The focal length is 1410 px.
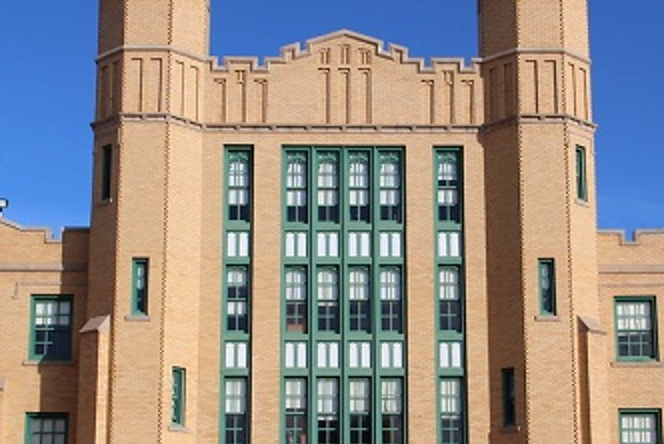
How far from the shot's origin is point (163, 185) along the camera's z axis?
3634 centimetres

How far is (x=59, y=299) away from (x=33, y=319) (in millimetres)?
860

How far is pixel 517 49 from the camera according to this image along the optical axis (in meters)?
37.5

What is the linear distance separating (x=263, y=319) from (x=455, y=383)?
206 inches

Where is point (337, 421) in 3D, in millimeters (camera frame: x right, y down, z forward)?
(129, 5128, 36102)

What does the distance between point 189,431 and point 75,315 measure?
4.70m

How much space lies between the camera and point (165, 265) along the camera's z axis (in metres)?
35.8

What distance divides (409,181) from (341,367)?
5.32m

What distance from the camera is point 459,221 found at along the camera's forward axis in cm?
3734

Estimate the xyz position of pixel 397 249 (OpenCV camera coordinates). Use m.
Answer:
(1.72, 0.72, 37.28)

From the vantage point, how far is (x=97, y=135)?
3758 centimetres

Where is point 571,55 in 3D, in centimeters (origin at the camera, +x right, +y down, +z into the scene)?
(636, -443, 3766)

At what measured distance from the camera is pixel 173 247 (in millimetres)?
36105

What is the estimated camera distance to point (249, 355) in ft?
119

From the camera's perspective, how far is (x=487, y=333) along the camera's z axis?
36343mm

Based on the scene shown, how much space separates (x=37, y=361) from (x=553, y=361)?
44.0 feet

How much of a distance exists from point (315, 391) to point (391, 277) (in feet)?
12.0

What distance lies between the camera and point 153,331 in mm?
35378
